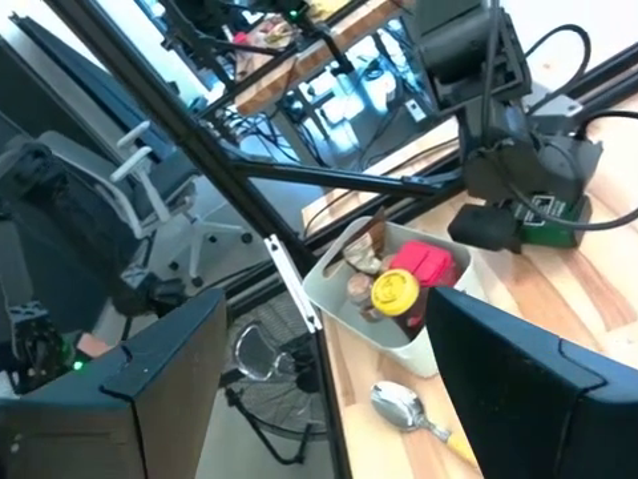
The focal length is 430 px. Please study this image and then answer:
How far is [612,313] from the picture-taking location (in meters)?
0.425

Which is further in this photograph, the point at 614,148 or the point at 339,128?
the point at 339,128

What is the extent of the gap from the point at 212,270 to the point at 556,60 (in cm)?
218.0

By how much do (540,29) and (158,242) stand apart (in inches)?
119.44

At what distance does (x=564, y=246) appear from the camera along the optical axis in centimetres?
48.5

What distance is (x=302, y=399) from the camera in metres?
1.409

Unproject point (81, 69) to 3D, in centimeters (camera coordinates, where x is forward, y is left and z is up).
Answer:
(331.8, 189.8, 135.5)

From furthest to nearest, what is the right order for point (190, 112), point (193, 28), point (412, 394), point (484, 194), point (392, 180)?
point (193, 28), point (392, 180), point (190, 112), point (412, 394), point (484, 194)

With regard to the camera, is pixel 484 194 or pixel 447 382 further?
pixel 484 194

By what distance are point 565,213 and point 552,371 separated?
1.569 feet

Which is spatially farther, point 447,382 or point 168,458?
point 447,382

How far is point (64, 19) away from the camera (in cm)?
42.8

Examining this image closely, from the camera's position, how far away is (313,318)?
621 mm

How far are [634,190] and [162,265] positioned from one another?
293.1 centimetres

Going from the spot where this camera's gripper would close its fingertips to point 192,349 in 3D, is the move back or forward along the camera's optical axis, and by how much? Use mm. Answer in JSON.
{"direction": "back", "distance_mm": 32}

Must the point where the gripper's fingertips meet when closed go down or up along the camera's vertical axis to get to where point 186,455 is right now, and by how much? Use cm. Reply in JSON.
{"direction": "down", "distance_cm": 2.2}

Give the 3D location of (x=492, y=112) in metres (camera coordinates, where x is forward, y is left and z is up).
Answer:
(0.367, -0.144, 0.106)

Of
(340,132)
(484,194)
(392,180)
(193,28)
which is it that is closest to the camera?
(484,194)

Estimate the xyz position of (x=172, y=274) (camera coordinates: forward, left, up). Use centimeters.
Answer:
(283.9, 98.4, -23.5)

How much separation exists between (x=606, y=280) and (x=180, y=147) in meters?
0.496

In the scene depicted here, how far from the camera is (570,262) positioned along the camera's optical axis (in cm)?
48.1

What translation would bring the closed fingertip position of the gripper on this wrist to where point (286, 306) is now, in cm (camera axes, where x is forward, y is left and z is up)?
(63.7, 6.1, -9.8)

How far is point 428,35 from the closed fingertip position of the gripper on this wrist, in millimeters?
347

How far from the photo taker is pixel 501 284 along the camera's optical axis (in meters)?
0.510

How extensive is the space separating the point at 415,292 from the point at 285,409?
1122mm

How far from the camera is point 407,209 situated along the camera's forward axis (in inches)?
25.92

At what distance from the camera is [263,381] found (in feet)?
4.239
